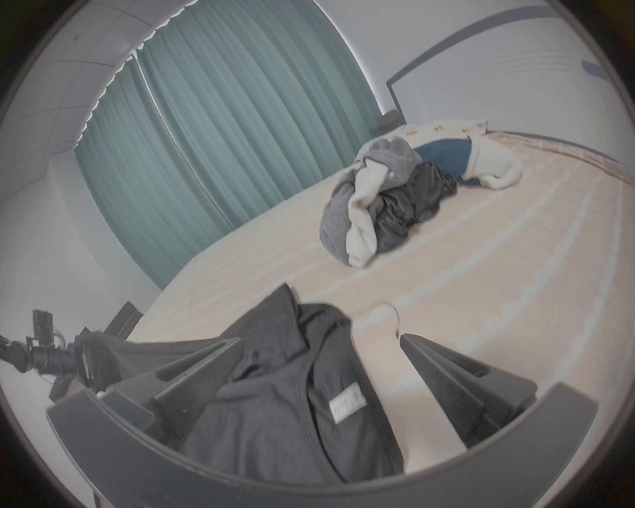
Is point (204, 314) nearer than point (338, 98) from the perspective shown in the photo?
Yes

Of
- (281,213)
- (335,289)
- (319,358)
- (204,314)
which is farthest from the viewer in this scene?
(281,213)

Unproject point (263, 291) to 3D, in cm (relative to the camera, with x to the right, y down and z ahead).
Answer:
(-10.4, 7.3, 32.6)

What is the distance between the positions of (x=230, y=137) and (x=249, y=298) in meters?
1.492

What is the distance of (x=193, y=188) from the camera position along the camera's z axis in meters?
1.349

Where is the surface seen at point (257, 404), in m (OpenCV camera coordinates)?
(-0.064, 0.162, 0.143)

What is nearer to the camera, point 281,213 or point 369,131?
point 281,213

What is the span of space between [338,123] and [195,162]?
4.279 ft

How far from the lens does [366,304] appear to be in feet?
0.638

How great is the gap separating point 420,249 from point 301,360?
210mm

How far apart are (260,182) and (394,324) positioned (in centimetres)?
154.4

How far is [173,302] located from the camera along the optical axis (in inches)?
23.31

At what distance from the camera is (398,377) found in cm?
11.7

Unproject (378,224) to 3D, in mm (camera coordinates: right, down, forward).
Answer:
(89, -43, 238)

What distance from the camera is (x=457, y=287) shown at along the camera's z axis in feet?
0.490

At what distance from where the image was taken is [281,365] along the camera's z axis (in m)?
0.170

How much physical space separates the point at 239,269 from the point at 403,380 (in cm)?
48.2

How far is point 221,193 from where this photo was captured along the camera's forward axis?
1.419 metres

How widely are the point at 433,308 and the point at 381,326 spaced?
0.185 feet

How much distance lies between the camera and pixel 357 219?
0.236 meters

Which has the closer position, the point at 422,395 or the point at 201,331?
the point at 422,395

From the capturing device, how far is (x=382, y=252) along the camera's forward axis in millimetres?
249

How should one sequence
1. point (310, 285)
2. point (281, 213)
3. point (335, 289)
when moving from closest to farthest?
point (335, 289), point (310, 285), point (281, 213)
